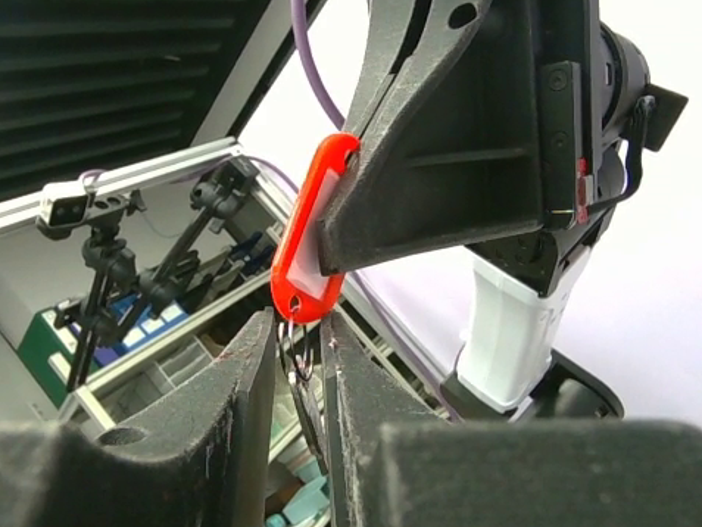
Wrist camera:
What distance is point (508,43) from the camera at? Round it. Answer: In camera coordinates, point (508,43) has a depth of 17 centimetres.
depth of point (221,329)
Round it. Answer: The estimated depth of point (221,329) from the camera is 265 centimetres.
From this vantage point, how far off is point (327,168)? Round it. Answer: The distance from the camera to point (327,168) is 14 centimetres.
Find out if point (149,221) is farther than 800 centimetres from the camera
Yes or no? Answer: No
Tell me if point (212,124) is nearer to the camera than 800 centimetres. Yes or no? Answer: Yes
